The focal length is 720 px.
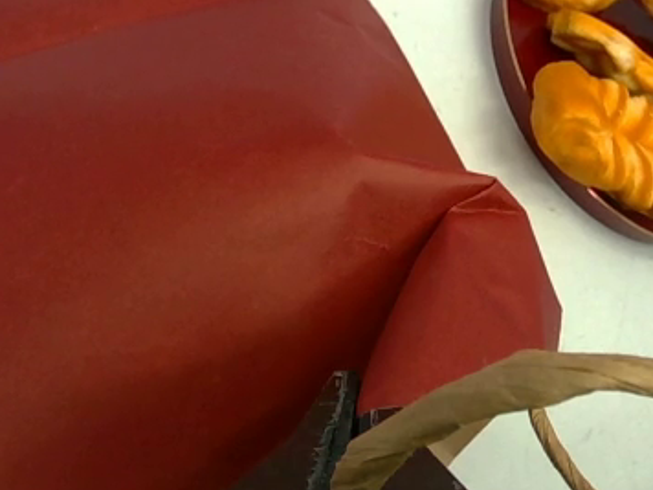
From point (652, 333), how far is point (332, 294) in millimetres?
405

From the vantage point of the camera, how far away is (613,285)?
51.1cm

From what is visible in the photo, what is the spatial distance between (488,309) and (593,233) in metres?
0.394

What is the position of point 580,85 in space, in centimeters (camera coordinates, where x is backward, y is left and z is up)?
(-46.1, -16.9, 10.6)

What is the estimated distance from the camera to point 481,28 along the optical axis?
1.738ft

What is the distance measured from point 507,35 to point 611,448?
297 mm

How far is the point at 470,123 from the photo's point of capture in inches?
19.42

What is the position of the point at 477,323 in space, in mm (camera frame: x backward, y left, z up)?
(-156, -34, -17)

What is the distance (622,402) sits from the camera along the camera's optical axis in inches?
18.90

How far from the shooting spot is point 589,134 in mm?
451

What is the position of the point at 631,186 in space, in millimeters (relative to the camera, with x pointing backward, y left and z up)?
(-483, -215, 42)

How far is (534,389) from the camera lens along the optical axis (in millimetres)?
90

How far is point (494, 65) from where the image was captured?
0.524 meters

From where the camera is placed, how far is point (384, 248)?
19.8 cm

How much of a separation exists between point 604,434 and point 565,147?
0.195 metres

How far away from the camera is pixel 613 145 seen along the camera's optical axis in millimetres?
470
